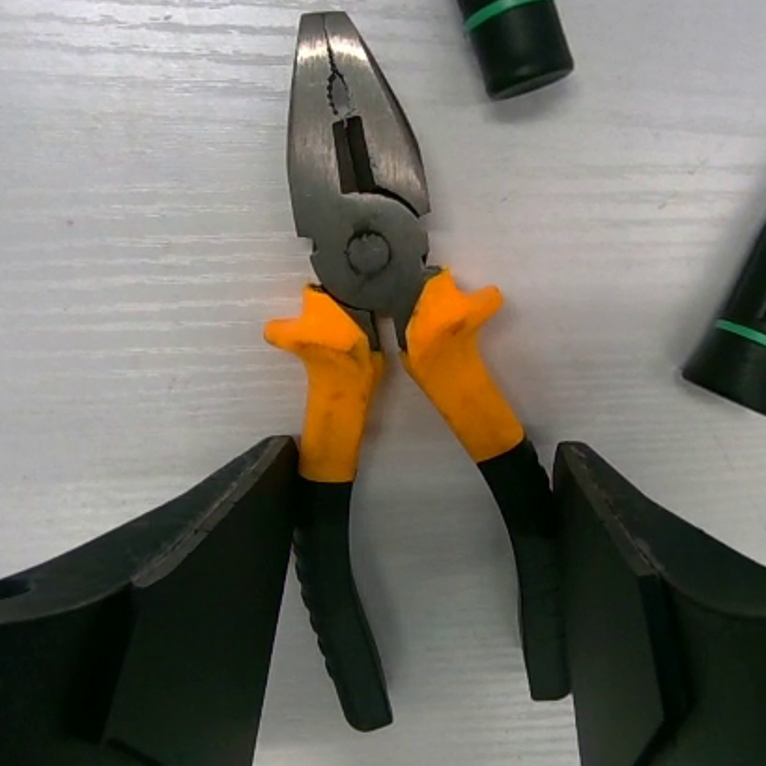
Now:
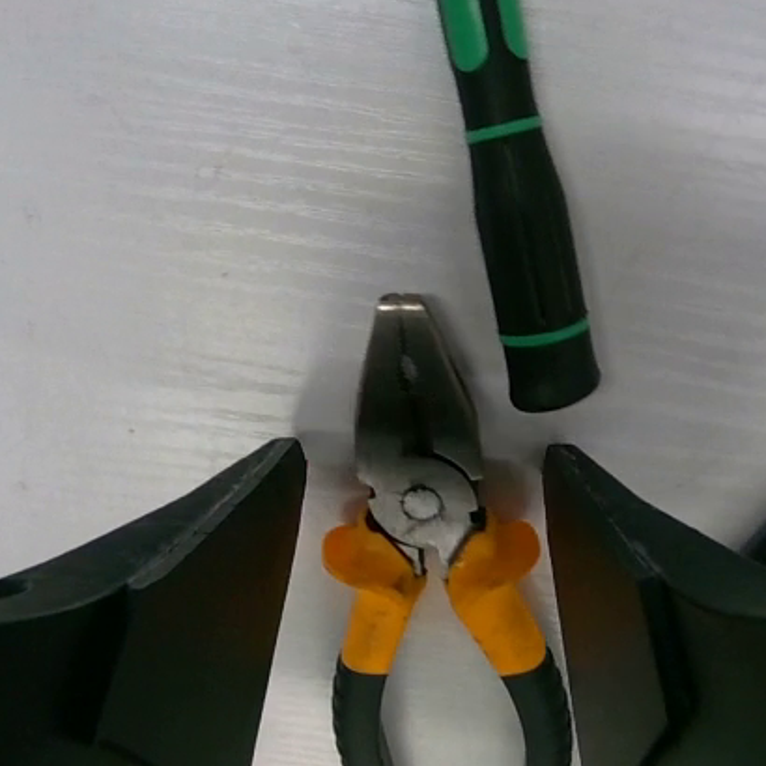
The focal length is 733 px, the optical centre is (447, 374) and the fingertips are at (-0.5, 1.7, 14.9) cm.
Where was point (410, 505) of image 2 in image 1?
[356, 256]
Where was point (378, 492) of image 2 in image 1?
[319, 245]
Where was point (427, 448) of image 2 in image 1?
[368, 182]
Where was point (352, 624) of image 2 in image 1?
[306, 420]
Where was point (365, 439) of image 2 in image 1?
[298, 182]
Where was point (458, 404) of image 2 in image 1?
[399, 125]
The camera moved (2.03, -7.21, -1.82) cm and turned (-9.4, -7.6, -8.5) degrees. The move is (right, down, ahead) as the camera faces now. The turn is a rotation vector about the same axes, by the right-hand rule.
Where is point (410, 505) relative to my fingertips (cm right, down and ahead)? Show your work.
Same point in image 1: (356, 256)
Lens distortion: small
Without the rotation = (356, 256) rotated by (9.4, 7.6, 8.5) degrees = (480, 124)
Disparity in y = 124 - 505 = -381 px
Pixels from centre = 124 - 374 = -250 px
Depth = (focal length · move down - pixels from centre · move ahead) / disparity = (733 · (-7.21) - (-250) · (-1.82)) / (-381) = (-5284.93 - 455) / (-381) = -5739.93 / (-381) = 15.1 cm
Right of the camera = (x - centre x) · depth / focal length = (410 - 447) · 15.1 / 733 = -0.8 cm
Down from the camera = (y - centre y) · depth / focal length = (505 - 374) · 15.1 / 733 = 2.7 cm
Offset = (right, down, depth) - fingertips = (-0.8, 2.7, 15.1) - (-0.5, 1.7, 14.9) = (-0.3, 1.0, 0.2) cm
Is that point where the fingertips would close? yes
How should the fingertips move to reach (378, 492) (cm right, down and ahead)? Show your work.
Same point in image 1: (319, 245)
Lens distortion: small
Without the rotation = (319, 245) rotated by (9.4, 7.6, 8.5) degrees = (444, 108)
Disparity in y = 108 - 492 = -384 px
Pixels from centre = 108 - 374 = -266 px
Depth = (focal length · move down - pixels from centre · move ahead) / disparity = (733 · (-7.21) - (-266) · (-1.82)) / (-384) = (-5284.93 - 484.12) / (-384) = -5769.05 / (-384) = 15.0 cm
Right of the camera = (x - centre x) · depth / focal length = (378 - 447) · 15.0 / 733 = -1.4 cm
Down from the camera = (y - centre y) · depth / focal length = (492 - 374) · 15.0 / 733 = 2.4 cm
Offset = (right, down, depth) - fingertips = (-1.4, 2.4, 15.0) - (-0.5, 1.7, 14.9) = (-0.9, 0.7, 0.1) cm
Is that point where the fingertips would close? yes
